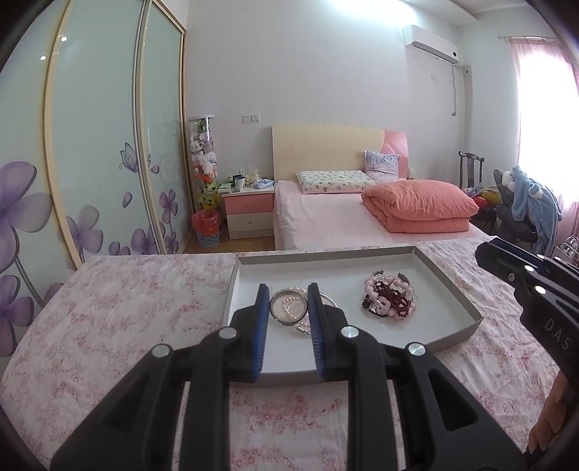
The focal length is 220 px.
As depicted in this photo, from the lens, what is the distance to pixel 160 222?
4.819 feet

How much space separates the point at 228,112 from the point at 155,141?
2.750ft

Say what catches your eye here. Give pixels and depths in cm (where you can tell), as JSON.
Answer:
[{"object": "shallow white tray", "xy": [452, 290], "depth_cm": 26.6}, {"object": "nightstand", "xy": [248, 214], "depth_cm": 197.5}, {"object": "orange folded quilt", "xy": [419, 210], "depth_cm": 107.8}, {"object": "sliding wardrobe", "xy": [90, 144]}, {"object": "floral cloth", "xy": [126, 326], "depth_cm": 24.1}, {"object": "red-lined bin", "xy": [206, 226], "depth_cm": 185.0}]

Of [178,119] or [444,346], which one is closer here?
[444,346]

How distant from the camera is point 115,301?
28.1 cm

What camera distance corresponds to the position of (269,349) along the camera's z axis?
0.233 m

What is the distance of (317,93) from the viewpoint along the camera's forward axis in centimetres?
187.3

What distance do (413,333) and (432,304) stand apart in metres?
0.074

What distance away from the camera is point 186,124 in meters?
1.844

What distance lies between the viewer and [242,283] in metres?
0.339

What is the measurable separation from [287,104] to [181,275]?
6.772ft

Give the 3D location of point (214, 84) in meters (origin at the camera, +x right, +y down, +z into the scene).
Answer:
(-0.731, -1.486, 1.725)

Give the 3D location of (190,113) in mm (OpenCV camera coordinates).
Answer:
(-977, -1224, 1819)

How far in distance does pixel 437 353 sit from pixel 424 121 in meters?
2.799

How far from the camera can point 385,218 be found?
1269 mm

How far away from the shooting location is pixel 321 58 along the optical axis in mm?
1700

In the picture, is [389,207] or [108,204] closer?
[108,204]

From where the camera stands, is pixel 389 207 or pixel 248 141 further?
pixel 248 141
